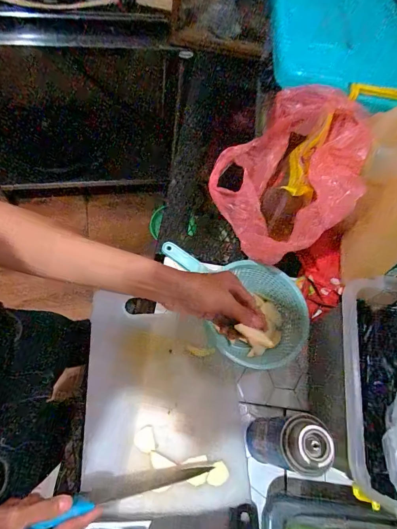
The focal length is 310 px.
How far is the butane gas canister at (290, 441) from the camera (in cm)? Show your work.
Endpoints: (247, 427), (335, 454)
Real size ≈ 12.7 cm
Apparent size = √((335 - 247)² + (454 - 427)²) = 92 px
Depth = focal length × real size / apparent size = 310 × 12.7 / 92 = 42.8 cm
